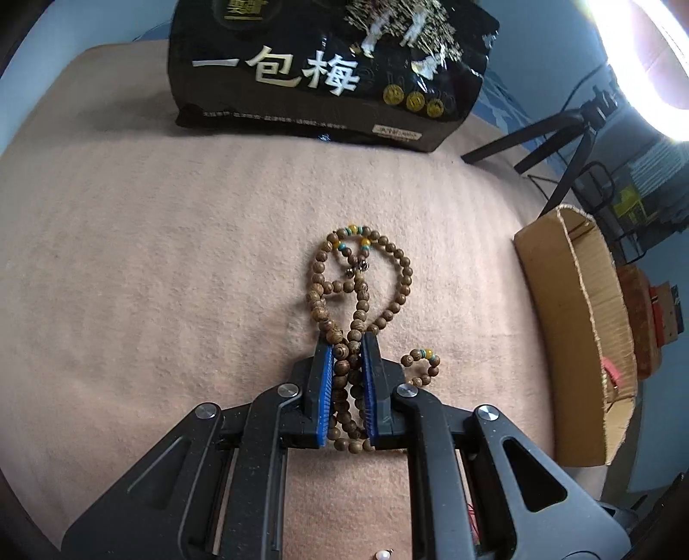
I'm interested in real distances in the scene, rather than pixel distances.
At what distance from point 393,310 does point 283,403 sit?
9.4cm

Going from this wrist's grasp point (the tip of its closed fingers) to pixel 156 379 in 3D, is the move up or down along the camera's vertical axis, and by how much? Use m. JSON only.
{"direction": "down", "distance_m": 0.018}

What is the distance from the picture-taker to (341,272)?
0.153 meters

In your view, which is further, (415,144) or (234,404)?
(415,144)

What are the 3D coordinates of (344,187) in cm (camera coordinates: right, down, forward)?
(-0.1, -5.9, 17.8)

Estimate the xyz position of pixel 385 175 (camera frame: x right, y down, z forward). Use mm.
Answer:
(31, -75, 197)

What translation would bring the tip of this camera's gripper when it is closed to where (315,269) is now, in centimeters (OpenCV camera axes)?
(-1.6, -3.6, 1.4)

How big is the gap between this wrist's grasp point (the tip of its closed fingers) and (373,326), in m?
0.020

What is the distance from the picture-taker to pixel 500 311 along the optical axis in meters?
0.186

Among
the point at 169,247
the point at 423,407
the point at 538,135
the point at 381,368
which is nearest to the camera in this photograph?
the point at 423,407

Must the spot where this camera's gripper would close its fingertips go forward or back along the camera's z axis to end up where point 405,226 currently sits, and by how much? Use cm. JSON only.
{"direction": "forward", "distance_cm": 5.2}

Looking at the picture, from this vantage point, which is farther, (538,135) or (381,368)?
(538,135)

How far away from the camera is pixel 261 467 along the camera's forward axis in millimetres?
47

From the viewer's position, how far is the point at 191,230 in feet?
0.431

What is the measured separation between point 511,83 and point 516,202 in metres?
1.521

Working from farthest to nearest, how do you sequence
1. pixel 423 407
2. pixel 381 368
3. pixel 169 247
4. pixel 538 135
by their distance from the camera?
pixel 538 135, pixel 169 247, pixel 381 368, pixel 423 407

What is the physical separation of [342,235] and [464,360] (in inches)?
4.50

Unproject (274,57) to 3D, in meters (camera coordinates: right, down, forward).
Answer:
(-0.044, -0.134, 0.121)

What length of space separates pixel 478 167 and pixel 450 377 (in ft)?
0.768

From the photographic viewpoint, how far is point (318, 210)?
16.4 cm

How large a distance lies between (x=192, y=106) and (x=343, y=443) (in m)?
0.223

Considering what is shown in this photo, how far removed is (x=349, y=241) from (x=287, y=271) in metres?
0.043

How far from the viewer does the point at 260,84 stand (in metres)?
0.134

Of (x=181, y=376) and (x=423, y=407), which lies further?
(x=181, y=376)

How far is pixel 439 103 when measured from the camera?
17.2 cm

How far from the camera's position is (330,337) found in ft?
0.378

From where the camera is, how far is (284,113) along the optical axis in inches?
6.39
